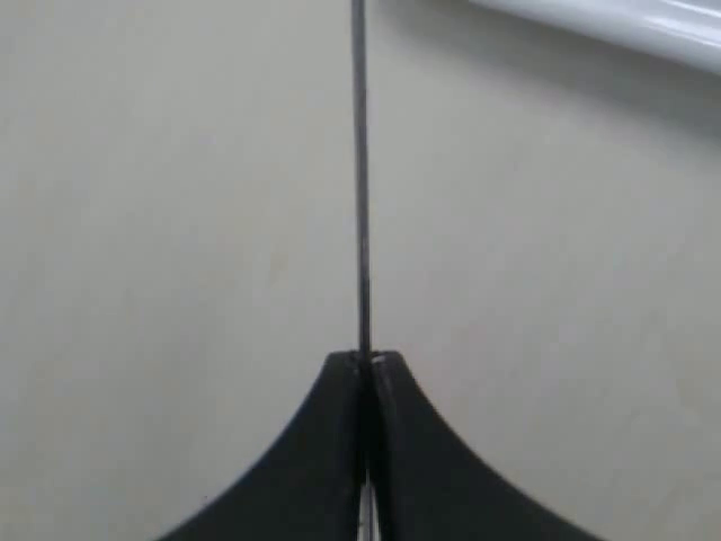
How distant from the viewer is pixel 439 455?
77 millimetres

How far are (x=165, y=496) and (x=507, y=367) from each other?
0.460 ft

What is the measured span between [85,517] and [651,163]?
0.811ft

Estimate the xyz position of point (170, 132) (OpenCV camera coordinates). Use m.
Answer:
(-0.077, -0.046, 0.228)

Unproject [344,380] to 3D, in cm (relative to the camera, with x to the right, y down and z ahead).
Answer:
(-0.3, 2.4, 10.1)

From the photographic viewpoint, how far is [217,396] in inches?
8.18

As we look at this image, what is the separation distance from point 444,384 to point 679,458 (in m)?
0.065

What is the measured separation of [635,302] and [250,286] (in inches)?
5.03

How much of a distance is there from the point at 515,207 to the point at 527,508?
0.387 feet

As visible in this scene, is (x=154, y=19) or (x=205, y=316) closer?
(x=205, y=316)

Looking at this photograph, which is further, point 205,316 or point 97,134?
point 97,134

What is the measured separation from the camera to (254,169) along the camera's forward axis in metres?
0.210

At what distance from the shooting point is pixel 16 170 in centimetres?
26.5

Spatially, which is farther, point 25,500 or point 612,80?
point 25,500

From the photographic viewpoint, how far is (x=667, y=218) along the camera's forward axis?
15.5 cm

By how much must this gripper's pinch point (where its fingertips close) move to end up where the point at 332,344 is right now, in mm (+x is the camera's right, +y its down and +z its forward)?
(-10, 2, 71)

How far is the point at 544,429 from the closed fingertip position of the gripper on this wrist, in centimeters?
7.1

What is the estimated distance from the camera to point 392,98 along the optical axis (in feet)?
0.625

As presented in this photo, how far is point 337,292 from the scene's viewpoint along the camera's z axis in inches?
7.56

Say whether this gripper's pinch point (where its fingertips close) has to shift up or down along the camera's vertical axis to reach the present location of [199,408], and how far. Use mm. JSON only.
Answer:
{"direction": "down", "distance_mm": 30}

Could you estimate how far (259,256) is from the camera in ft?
0.675

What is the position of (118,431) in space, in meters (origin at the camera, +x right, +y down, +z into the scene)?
(-0.097, 0.075, 0.226)

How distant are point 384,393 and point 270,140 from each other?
0.136m

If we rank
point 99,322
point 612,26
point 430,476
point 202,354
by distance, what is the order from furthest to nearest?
point 99,322
point 202,354
point 612,26
point 430,476

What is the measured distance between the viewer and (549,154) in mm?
169

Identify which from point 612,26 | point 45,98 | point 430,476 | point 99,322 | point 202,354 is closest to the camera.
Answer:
point 430,476

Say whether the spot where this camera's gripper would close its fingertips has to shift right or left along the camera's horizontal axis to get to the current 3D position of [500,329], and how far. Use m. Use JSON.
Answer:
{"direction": "right", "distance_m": 0.042}
